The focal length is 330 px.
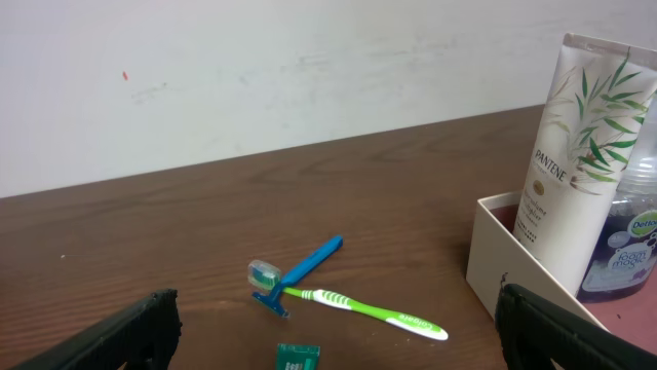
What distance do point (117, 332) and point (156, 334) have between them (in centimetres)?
1.6

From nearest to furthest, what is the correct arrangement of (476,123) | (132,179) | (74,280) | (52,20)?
(74,280)
(52,20)
(132,179)
(476,123)

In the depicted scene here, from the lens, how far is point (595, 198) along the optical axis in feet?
0.616

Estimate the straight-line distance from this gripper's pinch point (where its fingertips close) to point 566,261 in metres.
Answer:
0.190

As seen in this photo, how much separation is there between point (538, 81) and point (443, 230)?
457mm

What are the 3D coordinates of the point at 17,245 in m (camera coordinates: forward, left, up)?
(0.442, 0.420, -0.079)

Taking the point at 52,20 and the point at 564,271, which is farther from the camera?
the point at 52,20

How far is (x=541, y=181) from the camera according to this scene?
0.691 ft

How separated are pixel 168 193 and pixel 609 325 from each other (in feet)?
1.800

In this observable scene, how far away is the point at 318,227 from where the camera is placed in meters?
0.407

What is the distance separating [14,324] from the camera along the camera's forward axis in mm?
325

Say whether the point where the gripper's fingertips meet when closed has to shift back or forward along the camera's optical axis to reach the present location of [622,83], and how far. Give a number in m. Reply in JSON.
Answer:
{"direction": "forward", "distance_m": 0.070}

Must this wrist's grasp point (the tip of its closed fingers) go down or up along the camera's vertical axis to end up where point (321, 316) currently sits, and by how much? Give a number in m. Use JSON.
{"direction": "down", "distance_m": 0.082}

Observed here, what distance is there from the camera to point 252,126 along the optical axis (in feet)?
1.919

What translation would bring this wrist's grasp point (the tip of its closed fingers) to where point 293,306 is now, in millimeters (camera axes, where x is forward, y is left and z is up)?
(213, 35, -78)

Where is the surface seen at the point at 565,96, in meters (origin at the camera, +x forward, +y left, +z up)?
(0.194, -0.137, 0.053)

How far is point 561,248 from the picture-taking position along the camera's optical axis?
0.207m

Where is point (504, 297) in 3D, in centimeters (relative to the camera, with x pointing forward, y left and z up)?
(8.3, -4.3, -2.8)

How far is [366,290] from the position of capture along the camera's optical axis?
31.7cm

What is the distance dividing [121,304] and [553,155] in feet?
1.299

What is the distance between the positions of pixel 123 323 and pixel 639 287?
0.358 meters

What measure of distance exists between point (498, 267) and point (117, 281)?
1.251 ft

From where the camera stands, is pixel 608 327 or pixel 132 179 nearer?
pixel 608 327

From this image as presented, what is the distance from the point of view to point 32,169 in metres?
0.553

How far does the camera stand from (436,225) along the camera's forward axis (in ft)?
1.271

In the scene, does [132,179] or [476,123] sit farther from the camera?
[476,123]

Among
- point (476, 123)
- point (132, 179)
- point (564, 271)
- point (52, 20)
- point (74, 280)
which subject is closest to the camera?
point (564, 271)
